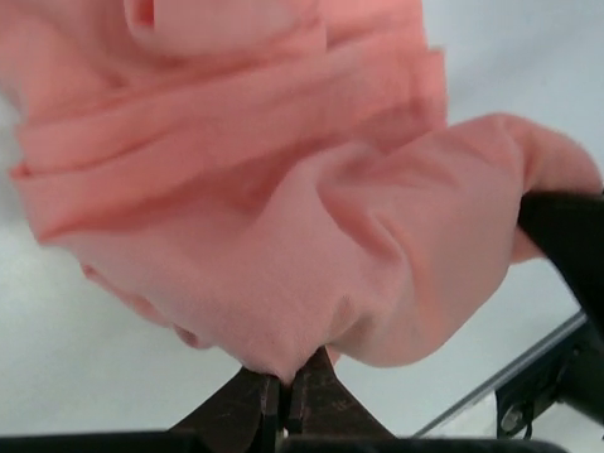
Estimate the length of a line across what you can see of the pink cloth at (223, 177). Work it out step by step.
Physical size ≈ 22.0 cm
Opposite edges: (14, 177), (599, 177)
Size in pixels = 599 - 14 = 585 px
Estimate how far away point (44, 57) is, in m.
0.170
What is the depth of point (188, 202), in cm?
20.7
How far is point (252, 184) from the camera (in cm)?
22.1
